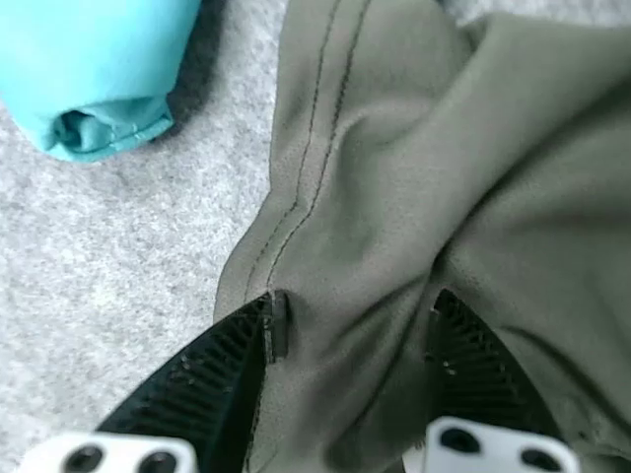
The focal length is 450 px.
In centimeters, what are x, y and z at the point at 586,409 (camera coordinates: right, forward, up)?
(8.5, 13.4, -5.3)

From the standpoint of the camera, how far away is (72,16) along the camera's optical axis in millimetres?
113

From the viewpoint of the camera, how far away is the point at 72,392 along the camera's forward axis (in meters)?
0.166

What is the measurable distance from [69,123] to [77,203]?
3.6 centimetres

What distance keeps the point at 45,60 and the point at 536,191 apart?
0.135 metres

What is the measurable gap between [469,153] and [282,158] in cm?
5.3

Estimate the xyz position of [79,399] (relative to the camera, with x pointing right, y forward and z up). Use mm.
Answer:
(-82, 166, -62)

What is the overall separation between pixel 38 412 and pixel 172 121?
0.121m

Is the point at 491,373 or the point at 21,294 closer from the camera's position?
the point at 491,373

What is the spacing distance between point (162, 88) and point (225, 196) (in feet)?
0.126

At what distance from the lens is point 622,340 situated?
131mm

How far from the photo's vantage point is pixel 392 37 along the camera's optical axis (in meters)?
0.123

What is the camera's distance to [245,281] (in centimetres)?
13.9

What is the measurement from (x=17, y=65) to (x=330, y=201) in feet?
0.295

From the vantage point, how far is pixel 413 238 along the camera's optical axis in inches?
4.87

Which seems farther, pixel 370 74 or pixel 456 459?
pixel 370 74

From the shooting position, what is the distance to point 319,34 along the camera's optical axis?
0.408ft

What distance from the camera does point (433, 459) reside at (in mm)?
71

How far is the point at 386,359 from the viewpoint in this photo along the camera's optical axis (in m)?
0.132

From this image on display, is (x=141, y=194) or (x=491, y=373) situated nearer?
(x=491, y=373)

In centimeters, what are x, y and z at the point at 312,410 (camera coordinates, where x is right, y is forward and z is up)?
(0.3, 13.0, -5.2)
